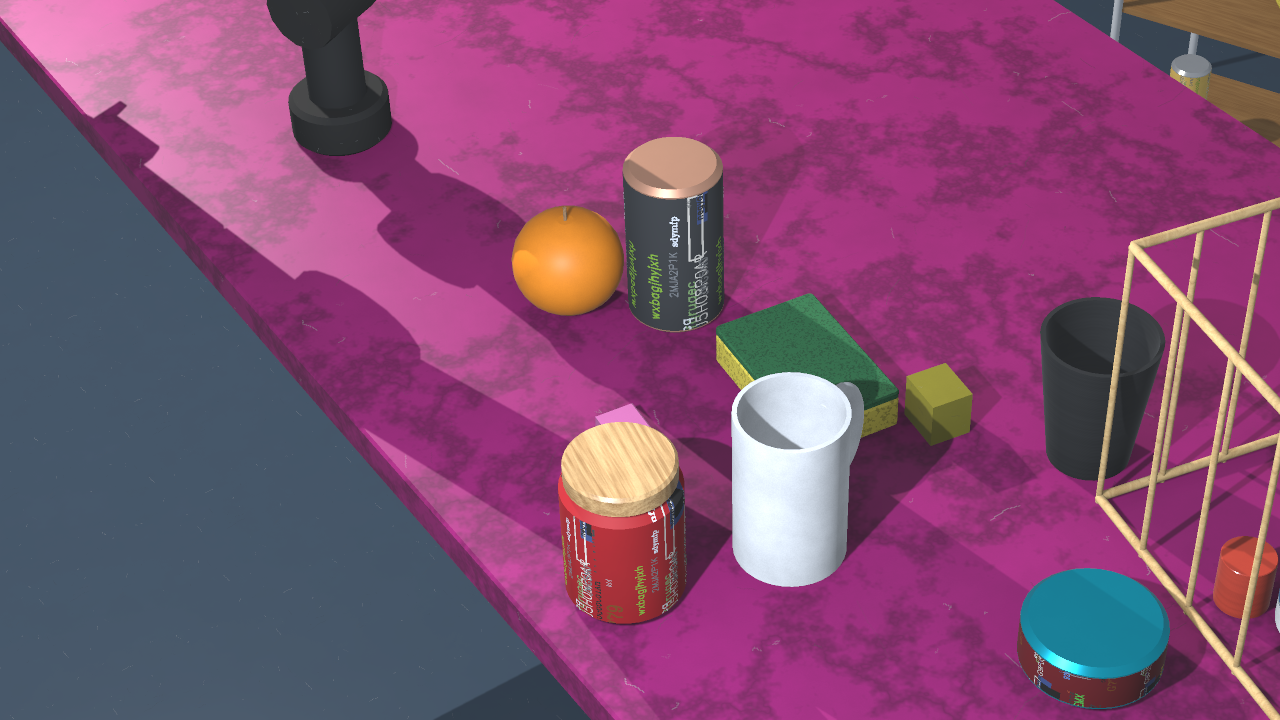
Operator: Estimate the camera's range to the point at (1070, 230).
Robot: 1.69 meters
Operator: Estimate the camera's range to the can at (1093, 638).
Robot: 1.36 meters
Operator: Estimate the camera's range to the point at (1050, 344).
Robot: 1.48 meters
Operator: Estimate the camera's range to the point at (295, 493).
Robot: 2.82 meters
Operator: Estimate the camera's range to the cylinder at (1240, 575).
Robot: 1.39 meters
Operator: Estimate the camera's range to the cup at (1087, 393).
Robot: 1.44 meters
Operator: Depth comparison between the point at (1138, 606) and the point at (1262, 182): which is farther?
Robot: the point at (1262, 182)
